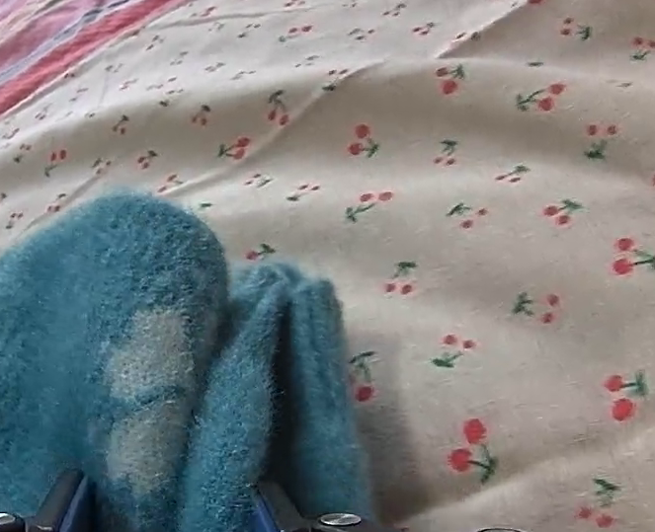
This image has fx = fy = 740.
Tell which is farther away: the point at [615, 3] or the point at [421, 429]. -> the point at [615, 3]
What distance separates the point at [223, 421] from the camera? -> 13.3 cm
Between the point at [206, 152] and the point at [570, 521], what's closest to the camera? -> the point at [570, 521]
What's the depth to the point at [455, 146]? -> 28.7 cm
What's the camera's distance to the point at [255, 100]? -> 34.4 cm
